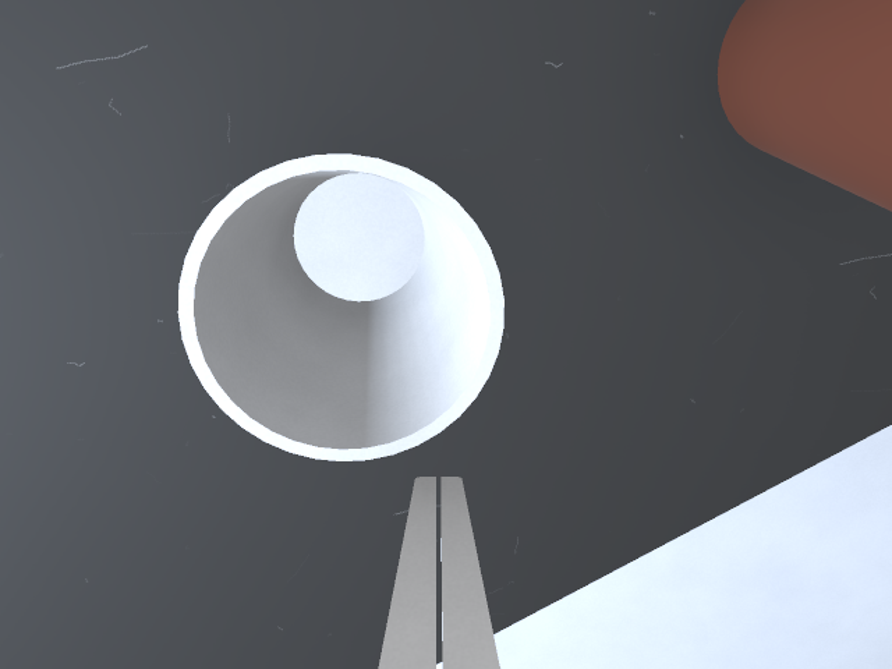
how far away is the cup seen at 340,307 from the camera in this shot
8.5 inches

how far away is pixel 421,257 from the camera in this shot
8.6 inches

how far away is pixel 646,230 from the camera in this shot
8.8 inches

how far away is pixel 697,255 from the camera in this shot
9.0 inches

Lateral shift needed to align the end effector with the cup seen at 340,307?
1.2 inches left

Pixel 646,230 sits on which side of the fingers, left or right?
right

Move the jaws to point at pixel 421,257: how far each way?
0.2 inches left / 1.1 inches up

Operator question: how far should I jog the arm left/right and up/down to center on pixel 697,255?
3.4 inches right / 1.0 inches up

